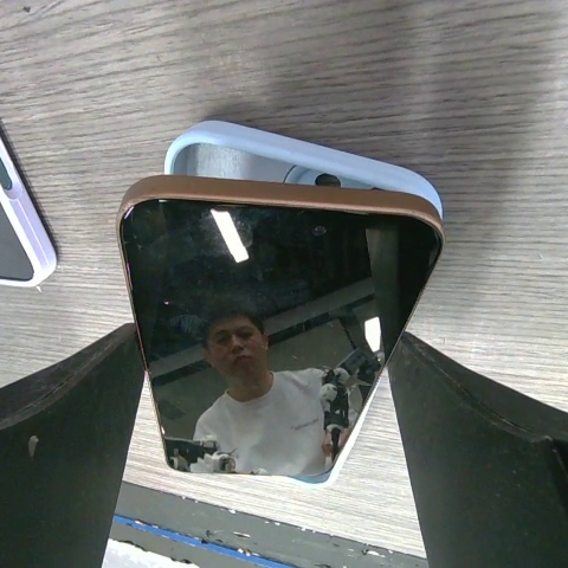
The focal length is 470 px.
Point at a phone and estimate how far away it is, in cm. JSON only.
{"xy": [275, 292], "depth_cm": 11.9}
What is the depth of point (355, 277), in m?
0.11
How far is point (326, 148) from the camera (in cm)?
12.6
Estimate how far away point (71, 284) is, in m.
0.21
